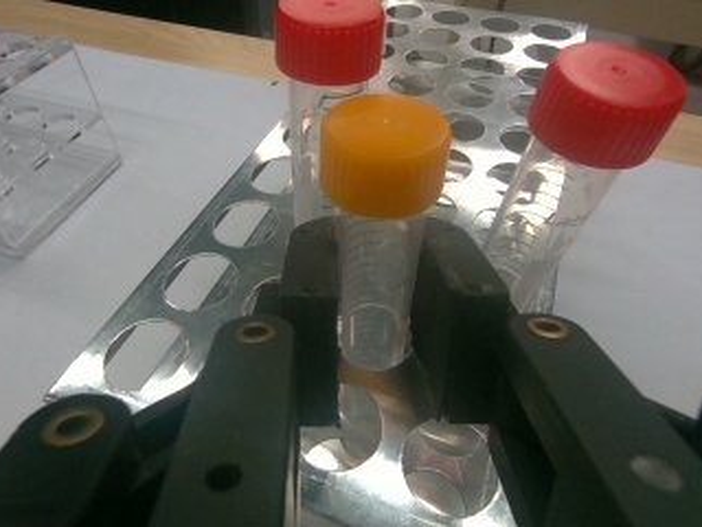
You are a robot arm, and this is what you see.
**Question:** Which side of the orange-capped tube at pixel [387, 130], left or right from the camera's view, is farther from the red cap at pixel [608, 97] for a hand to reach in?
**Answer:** Left

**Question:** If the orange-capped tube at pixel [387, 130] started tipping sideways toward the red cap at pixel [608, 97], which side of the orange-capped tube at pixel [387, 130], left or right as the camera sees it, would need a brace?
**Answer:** Right

